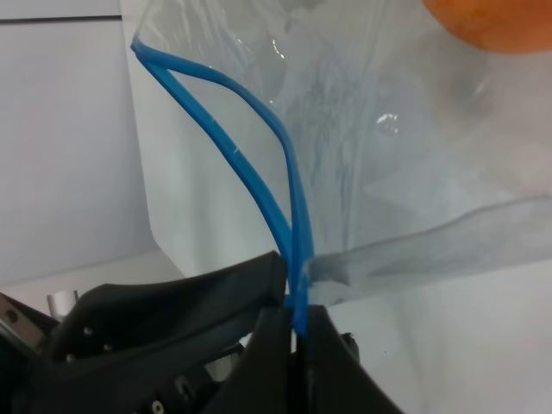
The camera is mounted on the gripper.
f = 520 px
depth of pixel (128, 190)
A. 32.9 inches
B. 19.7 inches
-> A
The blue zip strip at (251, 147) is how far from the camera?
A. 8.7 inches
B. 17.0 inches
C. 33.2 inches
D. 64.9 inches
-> B
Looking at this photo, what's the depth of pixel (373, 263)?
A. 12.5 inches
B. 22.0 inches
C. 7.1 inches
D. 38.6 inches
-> A
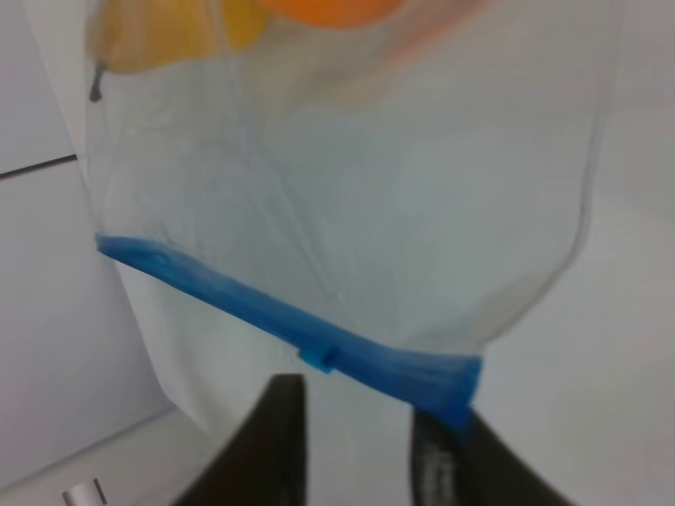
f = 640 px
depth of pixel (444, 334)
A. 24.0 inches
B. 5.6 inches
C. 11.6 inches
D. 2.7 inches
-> C
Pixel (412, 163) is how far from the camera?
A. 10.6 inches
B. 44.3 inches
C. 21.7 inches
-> A
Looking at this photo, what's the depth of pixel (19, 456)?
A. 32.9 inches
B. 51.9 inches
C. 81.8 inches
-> A
